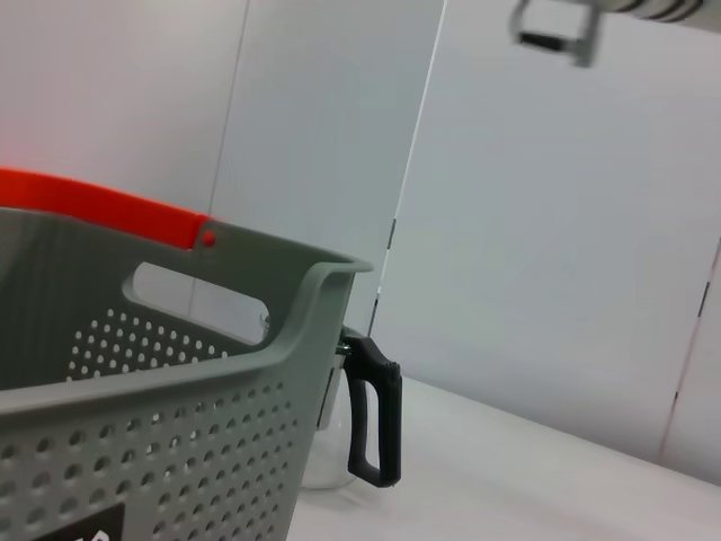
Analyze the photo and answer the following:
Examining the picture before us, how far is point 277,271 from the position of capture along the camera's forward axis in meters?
0.378

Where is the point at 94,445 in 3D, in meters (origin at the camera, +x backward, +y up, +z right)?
(-0.201, -0.050, -0.076)

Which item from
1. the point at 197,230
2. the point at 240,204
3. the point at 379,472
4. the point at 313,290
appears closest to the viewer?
the point at 313,290

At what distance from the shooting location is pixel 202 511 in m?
0.258

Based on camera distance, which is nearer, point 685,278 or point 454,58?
point 685,278

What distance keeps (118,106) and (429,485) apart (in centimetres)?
39.1

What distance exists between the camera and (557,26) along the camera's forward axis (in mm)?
861

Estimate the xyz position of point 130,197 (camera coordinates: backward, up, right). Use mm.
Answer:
(-426, 48, -138)

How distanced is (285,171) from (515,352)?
1.282ft

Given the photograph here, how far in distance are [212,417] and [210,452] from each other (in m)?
0.016

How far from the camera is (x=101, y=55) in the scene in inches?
18.58

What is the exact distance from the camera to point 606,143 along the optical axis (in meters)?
0.836

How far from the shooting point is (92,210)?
17.05 inches

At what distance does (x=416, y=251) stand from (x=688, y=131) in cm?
35.8

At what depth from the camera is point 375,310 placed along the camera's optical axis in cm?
96.9

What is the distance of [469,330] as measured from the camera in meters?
0.910

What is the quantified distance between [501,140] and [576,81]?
111 mm

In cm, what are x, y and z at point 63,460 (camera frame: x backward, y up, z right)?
(-19.3, -5.2, -8.1)

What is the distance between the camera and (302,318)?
275 mm

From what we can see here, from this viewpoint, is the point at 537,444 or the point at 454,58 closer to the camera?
the point at 537,444

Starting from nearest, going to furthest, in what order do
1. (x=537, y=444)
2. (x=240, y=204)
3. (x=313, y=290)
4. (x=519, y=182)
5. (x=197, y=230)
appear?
(x=313, y=290) < (x=197, y=230) < (x=240, y=204) < (x=537, y=444) < (x=519, y=182)

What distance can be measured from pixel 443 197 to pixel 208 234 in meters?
0.562

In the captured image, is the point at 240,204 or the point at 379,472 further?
the point at 240,204
